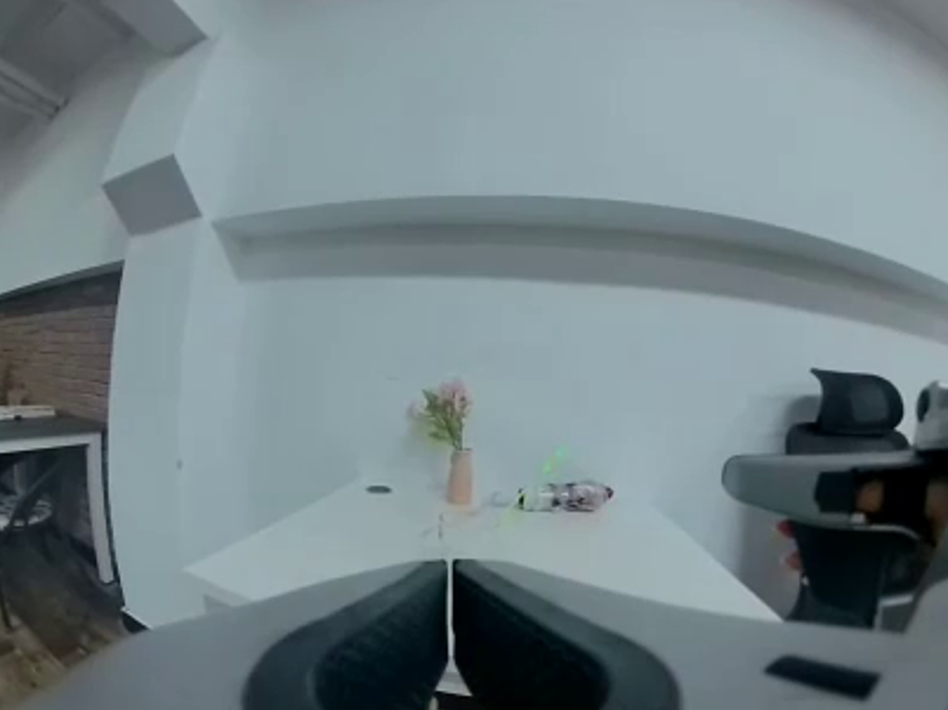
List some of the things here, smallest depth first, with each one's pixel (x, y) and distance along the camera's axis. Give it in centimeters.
clear plastic bottle: [578, 496]; 78.1 cm
pink flower vase: [461, 472]; 80.4 cm

